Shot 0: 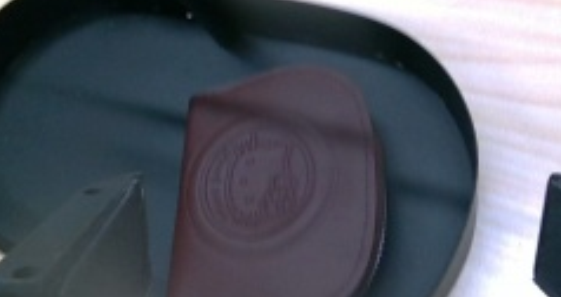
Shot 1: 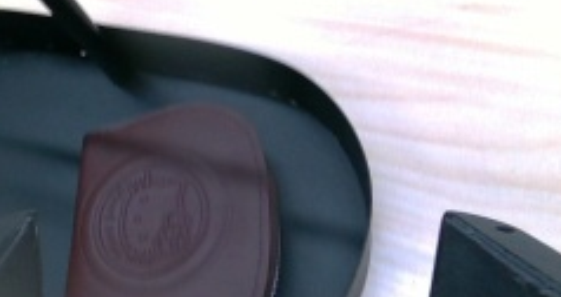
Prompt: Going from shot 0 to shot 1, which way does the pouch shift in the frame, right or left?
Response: Left.

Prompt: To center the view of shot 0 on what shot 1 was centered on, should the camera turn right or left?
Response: Right.

